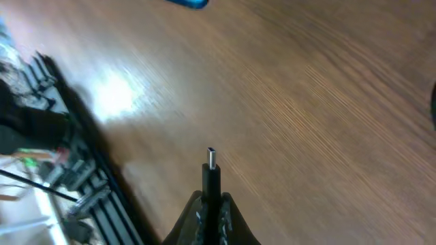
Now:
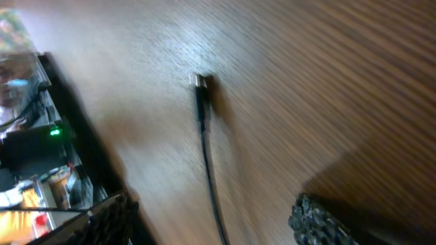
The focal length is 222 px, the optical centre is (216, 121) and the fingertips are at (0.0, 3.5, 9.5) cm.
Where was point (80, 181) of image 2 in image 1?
[82, 161]
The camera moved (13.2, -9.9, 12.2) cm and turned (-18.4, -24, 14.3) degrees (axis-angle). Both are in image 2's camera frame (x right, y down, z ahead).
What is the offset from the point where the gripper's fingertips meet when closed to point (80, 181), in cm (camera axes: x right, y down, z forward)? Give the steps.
In image 1: (82, 161)
Lens distortion: small
Without the rotation = (82, 161) rotated by (18.4, 24, -14.3) degrees = (193, 105)
Disparity in x = 193 − 80 = 113 px
Pixels from centre = 193 − 216 = -23 px
Depth = (focal length × move right − pixels from centre × move ahead) / disparity = (222 × 13.2 − (-23) × 12.2) / 113 = (2930.4 − (-280.6)) / 113 = 3211 / 113 = 28.4 cm
Right of the camera = (x − centre x) × depth / focal length = (80 − 216) × 28.4 / 222 = -17.4 cm
Down from the camera = (y − centre y) × depth / focal length = (181 − 121) × 28.4 / 222 = 7.7 cm
Offset = (right, down, depth) − fingertips = (-17.4, 7.7, 28.4) − (0.0, 3.5, 9.5) = (-17.4, 4.2, 18.9) cm
Would the fingertips close on that exact spot? no
